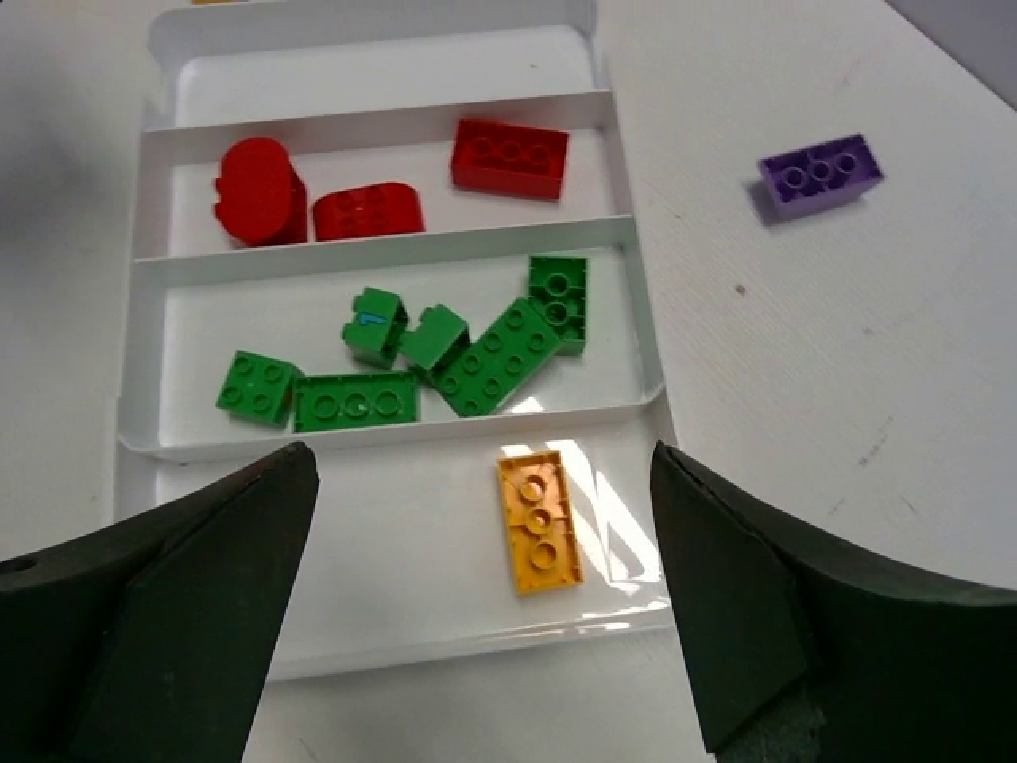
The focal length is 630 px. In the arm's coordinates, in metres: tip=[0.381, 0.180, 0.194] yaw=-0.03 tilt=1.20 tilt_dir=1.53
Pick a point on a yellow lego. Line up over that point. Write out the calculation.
Yellow lego: pixel (534, 485)
Spot straight below the gripper: (492, 528)
Gap right in the picture ≈ 0.021 m
Gap up in the picture ≈ 0.020 m
Picture right, in the arm's axes = (cos(yaw), sin(yaw)) = (cos(-0.03), sin(-0.03)) = (1.000, -0.030)
Picture up, in the arm's axes = (-sin(yaw), cos(yaw)) = (0.030, 1.000)
Move = gap right × picture right + gap up × picture up = 0.021 × (1.000, -0.030) + 0.020 × (0.030, 1.000) = (0.022, 0.019) m
Goal = tip + move = (0.381, 0.180) + (0.022, 0.019) = (0.403, 0.199) m
Length of the move = √(0.022² + 0.019²) = 0.029 m
Lined up before the move (within 0.02 m)? 0.029 ≥ 0.02, so no
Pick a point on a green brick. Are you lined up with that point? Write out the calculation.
Green brick: pixel (520, 342)
Spot straight below the gripper: (492, 528)
Gap right in the picture ≈ 0.013 m
Gap up in the picture ≈ 0.087 m
Picture right, in the arm's axes = (cos(yaw), sin(yaw)) = (cos(-0.03), sin(-0.03)) = (1.000, -0.030)
Picture up, in the arm's axes = (-sin(yaw), cos(yaw)) = (0.030, 1.000)
Move = gap right × picture right + gap up × picture up = 0.013 × (1.000, -0.030) + 0.087 × (0.030, 1.000) = (0.016, 0.087) m
Goal = tip + move = (0.381, 0.180) + (0.016, 0.087) = (0.397, 0.267) m
Length of the move = √(0.016² + 0.087²) = 0.088 m
Lined up (within 0.02 m)? 0.088 ≥ 0.02, so no
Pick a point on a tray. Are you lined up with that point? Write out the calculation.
Tray: pixel (404, 580)
Spot straight below the gripper: (492, 528)
Gap right in the picture ≈ -0.043 m
Gap up in the picture ≈ -0.026 m
Picture right, in the arm's axes = (cos(yaw), sin(yaw)) = (cos(-0.03), sin(-0.03)) = (1.000, -0.030)
Picture up, in the arm's axes = (-sin(yaw), cos(yaw)) = (0.030, 1.000)
Move = gap right × picture right + gap up × picture up = -0.043 × (1.000, -0.030) + (-0.026) × (0.030, 1.000) = (-0.044, -0.025) m
Goal = tip + move = (0.381, 0.180) + (-0.044, -0.025) = (0.337, 0.155) m
Length of the move = √((-0.044)² + (-0.025)²) = 0.051 m
Lined up (within 0.02 m)? 0.051 ≥ 0.02, so no
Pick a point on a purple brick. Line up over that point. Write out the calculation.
Purple brick: pixel (823, 175)
Spot straight below the gripper: (492, 528)
Gap right in the picture ≈ 0.188 m
Gap up in the picture ≈ 0.196 m
Picture right, in the arm's axes = (cos(yaw), sin(yaw)) = (cos(-0.03), sin(-0.03)) = (1.000, -0.030)
Picture up, in the arm's axes = (-sin(yaw), cos(yaw)) = (0.030, 1.000)
Move = gap right × picture right + gap up × picture up = 0.188 × (1.000, -0.030) + 0.196 × (0.030, 1.000) = (0.194, 0.190) m
Goal = tip + move = (0.381, 0.180) + (0.194, 0.190) = (0.575, 0.370) m
Length of the move = √(0.194² + 0.190²) = 0.272 m
Lined up before the move (within 0.02 m)? 0.272 ≥ 0.02, so no
